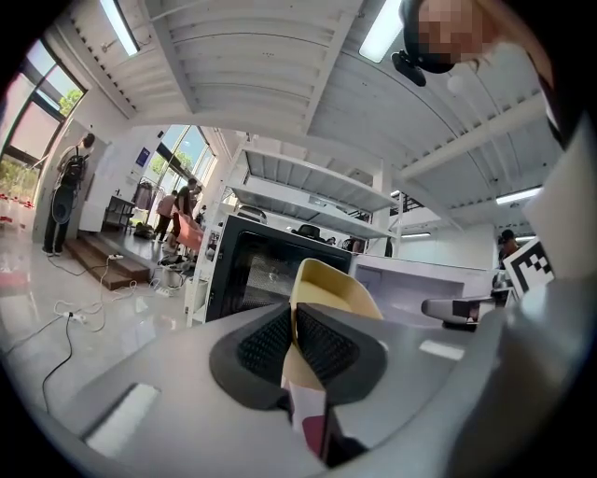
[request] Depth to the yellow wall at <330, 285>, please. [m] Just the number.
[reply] 0.21
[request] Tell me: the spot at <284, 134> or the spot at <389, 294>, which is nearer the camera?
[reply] spot at <389, 294>
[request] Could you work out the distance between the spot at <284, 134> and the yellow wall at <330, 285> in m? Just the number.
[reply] 2.30
